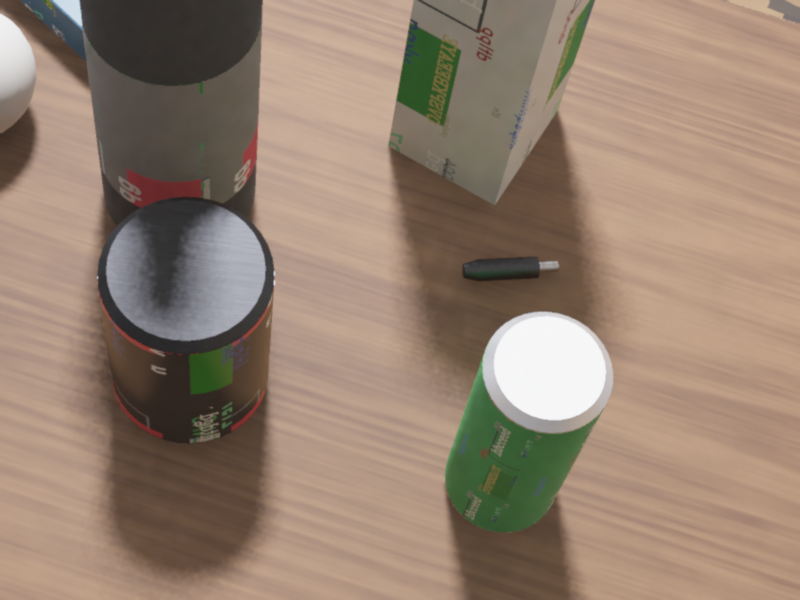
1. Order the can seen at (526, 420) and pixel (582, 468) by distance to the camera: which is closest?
The can seen at (526, 420)
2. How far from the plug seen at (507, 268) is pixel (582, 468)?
Roughly 10.6 centimetres
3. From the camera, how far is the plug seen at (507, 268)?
Roughly 82.0 centimetres
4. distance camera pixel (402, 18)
Roughly 89.3 centimetres
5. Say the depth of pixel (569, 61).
Roughly 82.0 centimetres
